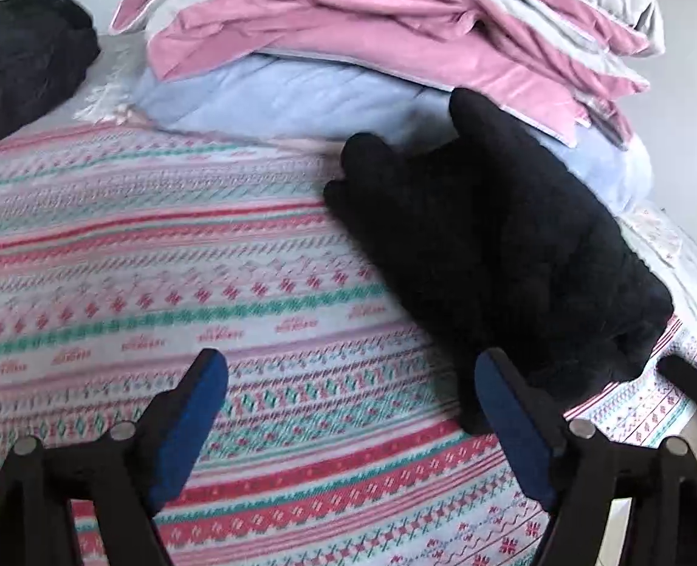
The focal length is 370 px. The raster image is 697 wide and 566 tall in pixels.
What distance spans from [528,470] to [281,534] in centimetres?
19.3

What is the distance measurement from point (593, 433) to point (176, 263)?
1.154 feet

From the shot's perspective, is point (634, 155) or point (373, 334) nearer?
point (373, 334)

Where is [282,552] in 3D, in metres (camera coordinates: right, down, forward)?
(-0.042, 0.175, 0.192)

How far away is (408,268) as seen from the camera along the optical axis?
0.356 m

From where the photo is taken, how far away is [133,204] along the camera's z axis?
37.6 centimetres

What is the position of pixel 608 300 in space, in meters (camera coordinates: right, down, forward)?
(0.206, 0.018, 0.244)

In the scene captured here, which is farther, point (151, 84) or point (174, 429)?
point (151, 84)

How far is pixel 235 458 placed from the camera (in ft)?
0.758

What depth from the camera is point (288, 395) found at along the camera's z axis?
27.6cm

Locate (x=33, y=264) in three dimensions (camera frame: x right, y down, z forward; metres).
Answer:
(-0.321, -0.012, 0.280)

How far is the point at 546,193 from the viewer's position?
0.924ft

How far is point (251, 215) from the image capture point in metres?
0.408

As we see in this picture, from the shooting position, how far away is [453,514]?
9.13 inches

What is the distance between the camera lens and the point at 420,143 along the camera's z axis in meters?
0.482

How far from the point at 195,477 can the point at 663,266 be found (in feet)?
3.103

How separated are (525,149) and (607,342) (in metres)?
0.194

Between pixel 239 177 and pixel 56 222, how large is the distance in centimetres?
24.2

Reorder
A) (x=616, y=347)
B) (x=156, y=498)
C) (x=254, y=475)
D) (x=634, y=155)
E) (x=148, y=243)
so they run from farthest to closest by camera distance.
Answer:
1. (x=634, y=155)
2. (x=148, y=243)
3. (x=616, y=347)
4. (x=254, y=475)
5. (x=156, y=498)

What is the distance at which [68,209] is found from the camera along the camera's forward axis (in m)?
0.344

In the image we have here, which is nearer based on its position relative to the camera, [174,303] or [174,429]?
[174,429]

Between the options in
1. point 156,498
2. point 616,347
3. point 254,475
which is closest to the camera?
point 156,498

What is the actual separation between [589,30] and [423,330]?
0.470 m
